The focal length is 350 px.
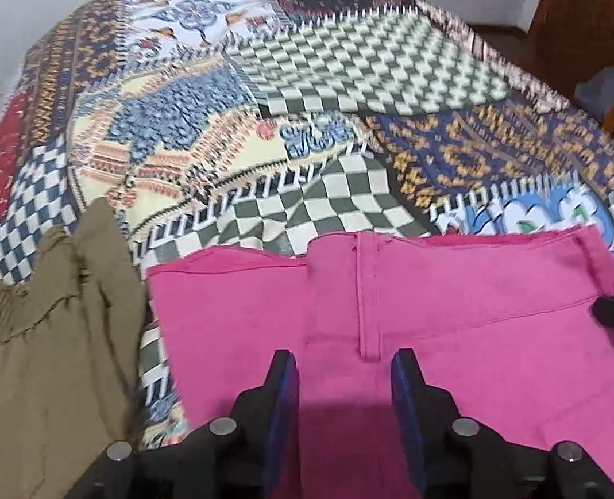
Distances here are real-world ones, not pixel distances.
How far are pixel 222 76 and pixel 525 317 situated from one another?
0.28m

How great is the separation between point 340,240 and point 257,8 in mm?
396

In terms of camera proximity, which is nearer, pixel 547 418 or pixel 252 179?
pixel 547 418

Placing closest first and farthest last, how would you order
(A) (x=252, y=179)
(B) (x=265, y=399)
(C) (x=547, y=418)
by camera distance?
1. (B) (x=265, y=399)
2. (C) (x=547, y=418)
3. (A) (x=252, y=179)

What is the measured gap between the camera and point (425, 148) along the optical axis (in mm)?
255

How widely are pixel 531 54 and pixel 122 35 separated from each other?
2085 mm

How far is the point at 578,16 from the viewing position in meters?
1.14

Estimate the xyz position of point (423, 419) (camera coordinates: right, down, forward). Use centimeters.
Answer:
(2.8, 4.2, 7.6)

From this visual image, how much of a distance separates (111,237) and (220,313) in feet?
0.42

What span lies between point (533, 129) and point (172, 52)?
394mm

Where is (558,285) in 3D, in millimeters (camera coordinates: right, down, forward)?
(131, 17, 150)

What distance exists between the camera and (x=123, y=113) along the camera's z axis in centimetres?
26.2

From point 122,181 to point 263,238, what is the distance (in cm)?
13.6

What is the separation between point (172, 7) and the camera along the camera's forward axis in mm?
378

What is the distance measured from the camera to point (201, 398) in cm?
12.1

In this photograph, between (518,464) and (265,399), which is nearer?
(518,464)

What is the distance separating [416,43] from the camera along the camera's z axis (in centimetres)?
33.8

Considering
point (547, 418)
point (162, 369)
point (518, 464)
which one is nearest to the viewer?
point (518, 464)

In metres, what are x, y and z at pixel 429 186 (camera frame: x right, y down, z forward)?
(0.080, -0.042, 0.220)

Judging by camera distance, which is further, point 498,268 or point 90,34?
point 90,34

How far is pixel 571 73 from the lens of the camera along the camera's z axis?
135.4 cm

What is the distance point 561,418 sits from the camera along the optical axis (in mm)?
109

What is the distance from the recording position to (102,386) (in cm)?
12.9
